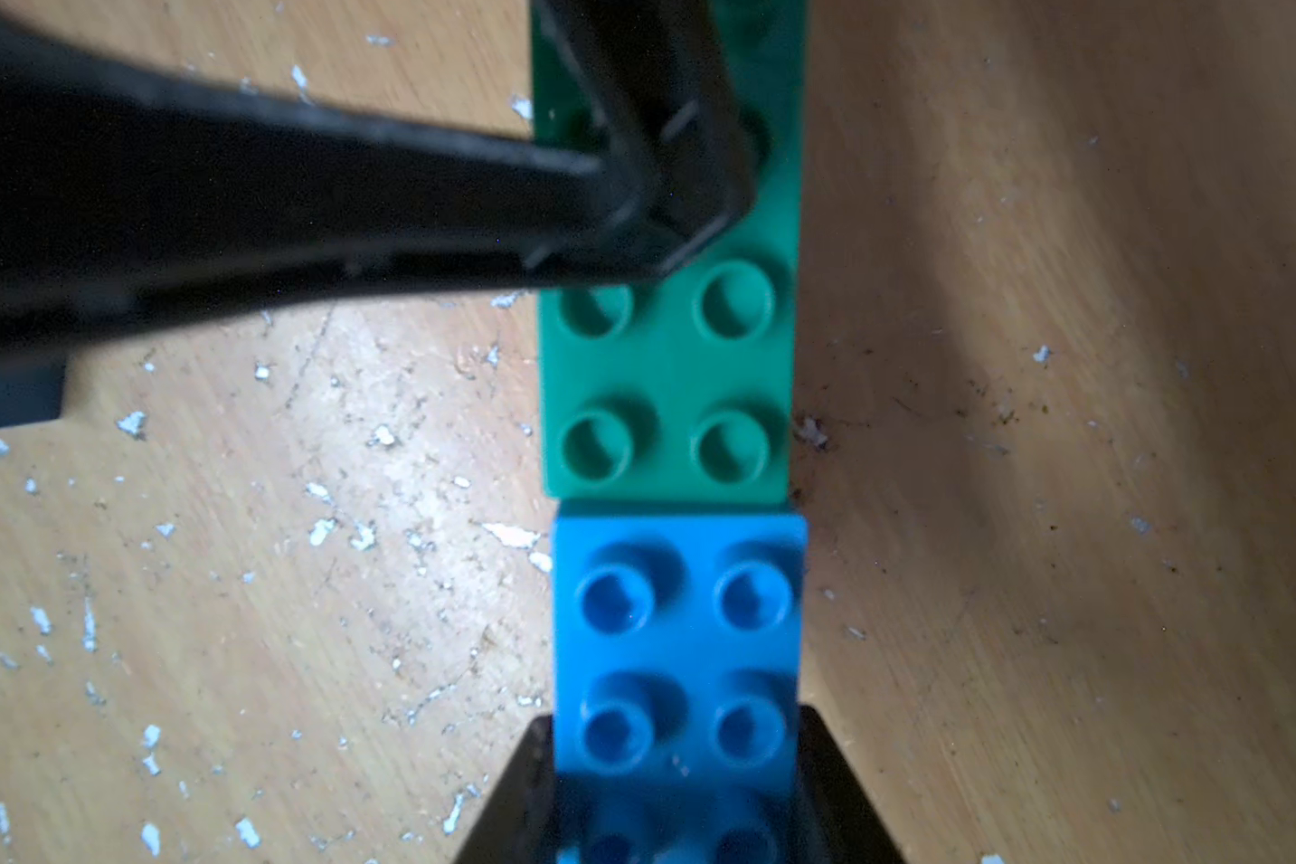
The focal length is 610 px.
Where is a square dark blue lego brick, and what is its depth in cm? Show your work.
Position in the image: (675, 591)
Edges: (555, 724), (796, 733)
Size in the image = sqrt((796 - 555)^2 + (733 - 724)^2) = 241 px
True size: about 2.8 cm
Distance from the camera = focal length * true size / size in the image = 610 * 2.8 / 241 = 7.1 cm
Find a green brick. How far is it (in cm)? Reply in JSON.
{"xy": [663, 361], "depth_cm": 7.0}
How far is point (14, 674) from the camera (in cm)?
17.2
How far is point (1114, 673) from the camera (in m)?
0.152
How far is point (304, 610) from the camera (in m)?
0.164
